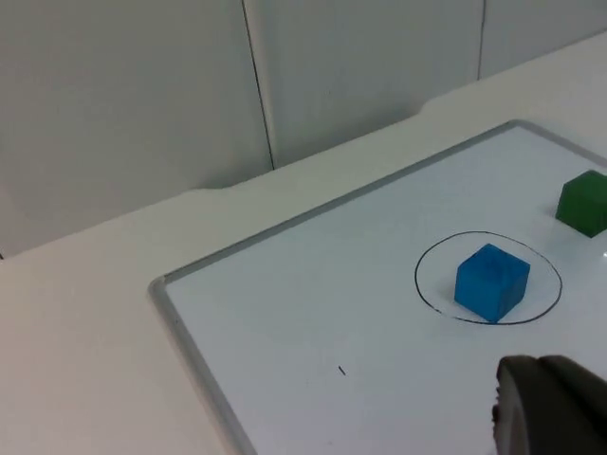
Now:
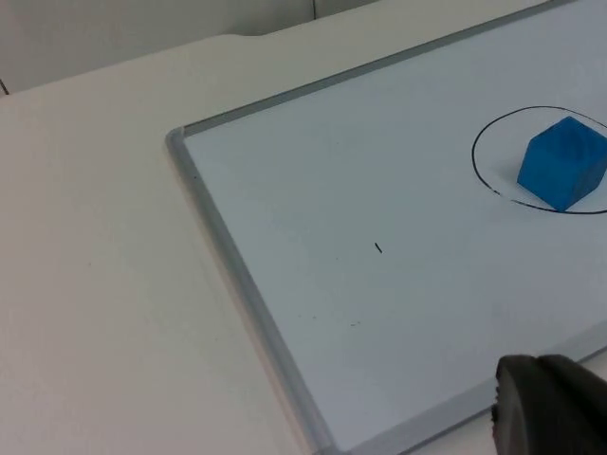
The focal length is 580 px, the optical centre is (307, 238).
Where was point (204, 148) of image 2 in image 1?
[184, 293]
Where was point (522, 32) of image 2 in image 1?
[448, 169]
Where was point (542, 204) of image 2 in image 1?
[477, 318]
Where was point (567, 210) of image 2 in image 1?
[499, 322]
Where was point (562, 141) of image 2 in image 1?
[484, 265]
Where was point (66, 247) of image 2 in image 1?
[64, 397]
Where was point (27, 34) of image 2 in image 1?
[22, 207]
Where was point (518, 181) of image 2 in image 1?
[455, 300]
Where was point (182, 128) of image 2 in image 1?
[163, 277]
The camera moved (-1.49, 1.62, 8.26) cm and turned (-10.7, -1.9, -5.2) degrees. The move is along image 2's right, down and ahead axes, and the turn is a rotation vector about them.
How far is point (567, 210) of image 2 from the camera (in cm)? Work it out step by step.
Same point in image 1: (499, 322)
Lens distortion: small
Corrected for the turn = (499, 322) rotated by (10.7, 1.9, 5.2) degrees = (515, 231)
Disparity in x = 515 - 567 = -52 px
Pixels from centre = 515 - 307 = 208 px
Depth = (focal length * move right - pixels from centre * move ahead) / disparity = (580 * (-1.49) - 208 * 8.26) / (-52) = (-864.2 - 1718.08) / (-52) = -2582.28 / (-52) = 49.7 cm
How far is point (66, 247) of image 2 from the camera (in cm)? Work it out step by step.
Same point in image 1: (64, 397)
Lens distortion: small
Corrected for the turn = (64, 397) rotated by (10.7, 1.9, 5.2) degrees = (85, 263)
Disparity in x = 85 - 66 = 19 px
Pixels from centre = 85 - 307 = -222 px
Depth = (focal length * move right - pixels from centre * move ahead) / disparity = (580 * (-1.49) - (-222) * 8.26) / 19 = (-864.2 - (-1833.72)) / 19 = 969.52 / 19 = 51.0 cm
